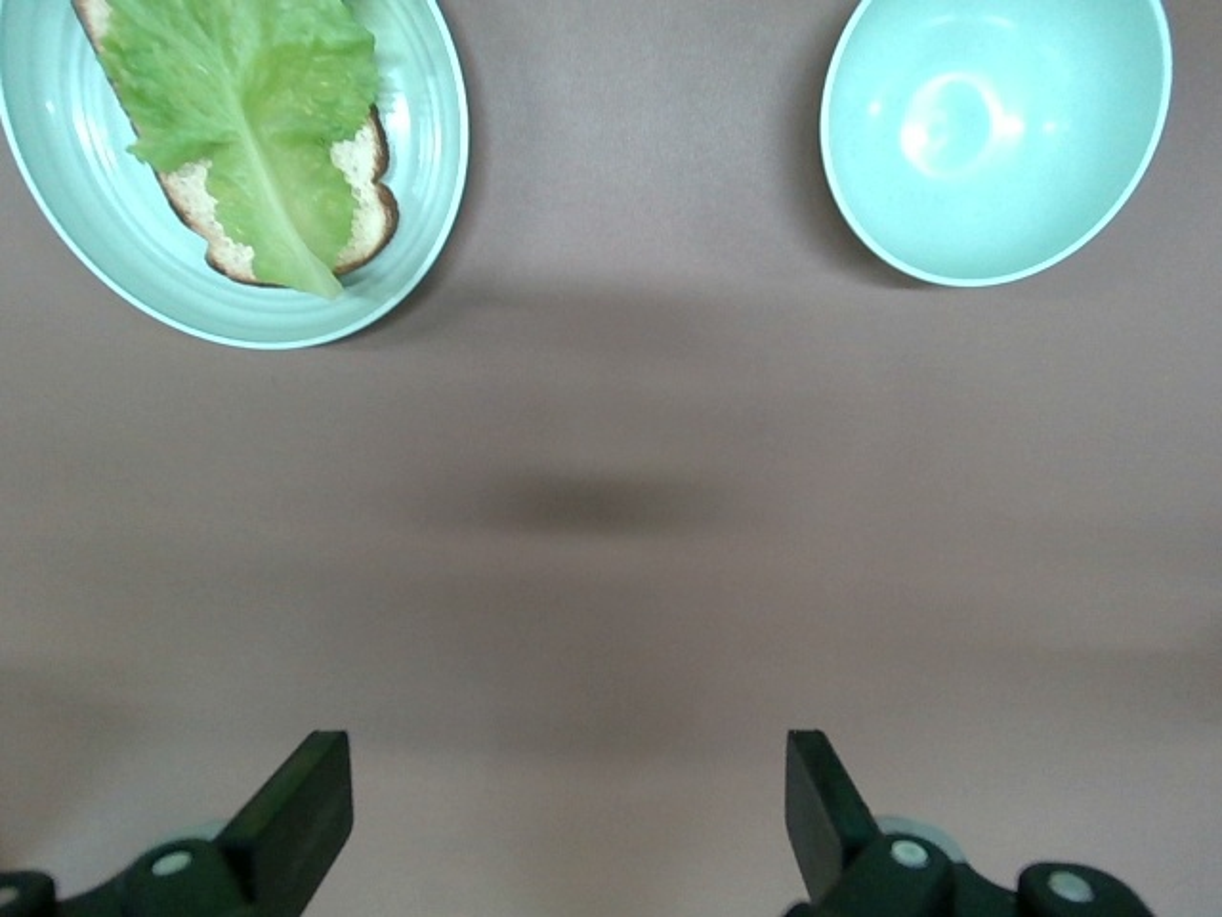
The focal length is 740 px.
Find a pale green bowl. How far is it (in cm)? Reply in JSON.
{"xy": [990, 128], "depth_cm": 32.9}
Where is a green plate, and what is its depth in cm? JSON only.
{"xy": [65, 123], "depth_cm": 32.7}
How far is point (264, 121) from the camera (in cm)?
30.8
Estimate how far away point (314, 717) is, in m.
0.448
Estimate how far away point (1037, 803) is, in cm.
47.2
